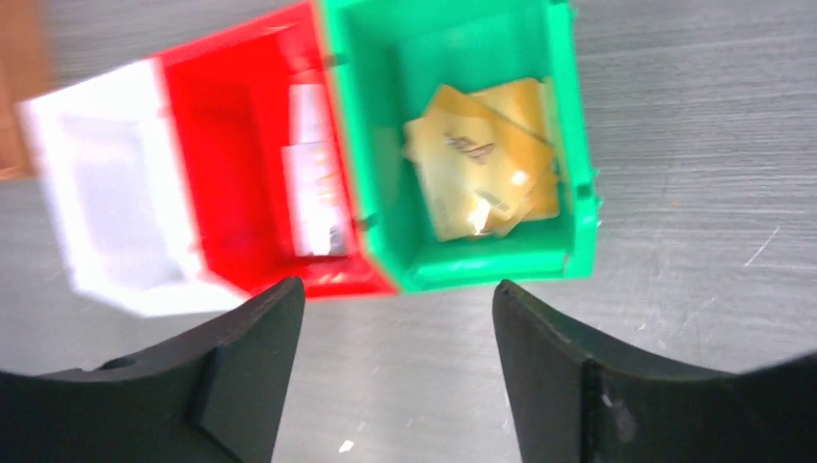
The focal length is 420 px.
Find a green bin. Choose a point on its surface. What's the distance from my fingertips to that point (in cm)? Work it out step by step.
Where the fingertips would meet: pixel (395, 287), depth ≈ 14.9 cm
Green bin: pixel (409, 45), depth ≈ 28.7 cm
Forward = object depth - fingertip depth = 28.7 - 14.9 = 13.8 cm
Right of the fingertips ≈ 0.7 cm
Down from the fingertips ≈ -15.0 cm
Total distance = √(forward² + right² + down²) = √(13.8² + 0.7² + (-15.0)²) = 20.4 cm
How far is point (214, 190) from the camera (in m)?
0.284
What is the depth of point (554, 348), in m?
0.090
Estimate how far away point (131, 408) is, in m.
0.057
